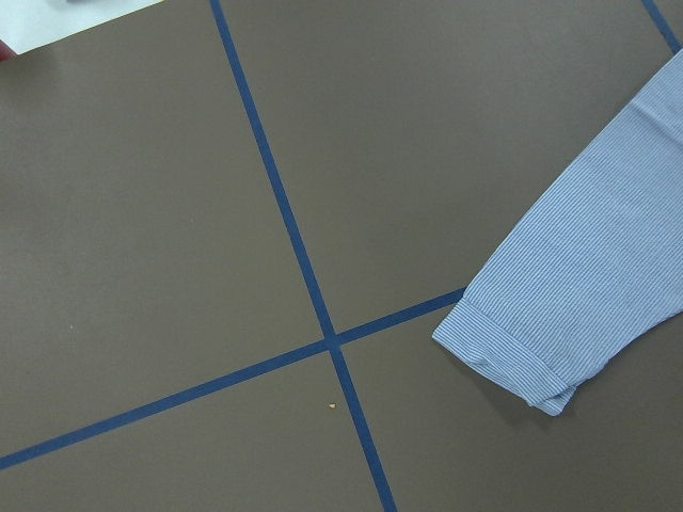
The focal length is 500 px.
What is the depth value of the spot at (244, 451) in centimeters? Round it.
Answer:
41 centimeters
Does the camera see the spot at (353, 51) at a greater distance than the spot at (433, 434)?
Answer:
Yes
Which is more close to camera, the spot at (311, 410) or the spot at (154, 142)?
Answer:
The spot at (311, 410)
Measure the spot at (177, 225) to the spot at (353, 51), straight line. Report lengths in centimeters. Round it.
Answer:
24 centimeters
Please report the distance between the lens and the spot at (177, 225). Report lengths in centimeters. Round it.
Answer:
47 centimeters
